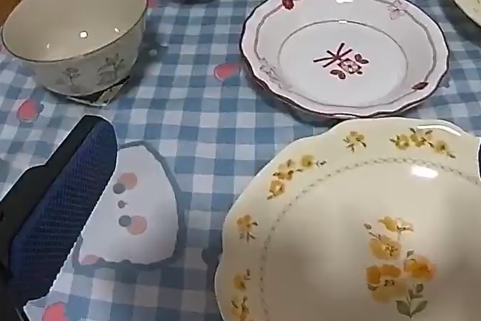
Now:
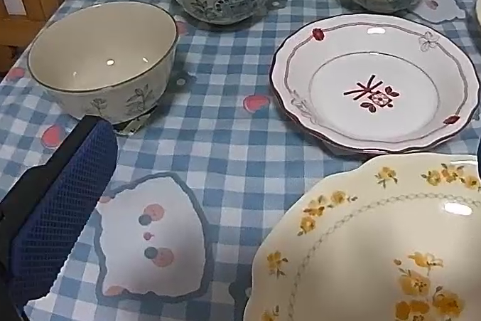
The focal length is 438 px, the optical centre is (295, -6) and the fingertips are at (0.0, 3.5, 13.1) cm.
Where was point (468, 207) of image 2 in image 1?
[437, 171]
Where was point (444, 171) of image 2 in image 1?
[412, 136]
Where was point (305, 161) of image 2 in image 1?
[275, 128]
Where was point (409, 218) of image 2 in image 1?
[378, 182]
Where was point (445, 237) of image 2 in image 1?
[415, 201]
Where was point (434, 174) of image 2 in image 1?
[403, 139]
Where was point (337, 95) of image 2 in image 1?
[306, 62]
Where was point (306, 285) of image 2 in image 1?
[276, 248]
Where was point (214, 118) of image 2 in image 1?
[186, 87]
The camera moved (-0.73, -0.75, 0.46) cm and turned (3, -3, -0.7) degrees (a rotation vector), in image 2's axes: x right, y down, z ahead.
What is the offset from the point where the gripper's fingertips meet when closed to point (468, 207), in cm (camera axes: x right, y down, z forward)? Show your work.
In image 1: (437, 171)
Lens distortion: too large to triangulate
Depth by eye ≈ 25.6 cm
Right of the camera ≈ 11.8 cm
Down from the camera ≈ 14.4 cm
From the fingertips = (right, down, depth) - fingertips = (11.8, 14.4, 25.6) - (0.0, 3.5, 13.1) = (11.8, 10.9, 12.5) cm
Between the fingers? no
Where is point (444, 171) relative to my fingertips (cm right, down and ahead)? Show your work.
In image 1: (412, 136)
Lens distortion: too large to triangulate
Depth by eye ≈ 26.9 cm
Right of the camera ≈ 10.2 cm
Down from the camera ≈ 12.0 cm
From the fingertips = (right, down, depth) - fingertips = (10.2, 12.0, 26.9) - (0.0, 3.5, 13.1) = (10.2, 8.5, 13.8) cm
Between the fingers? no
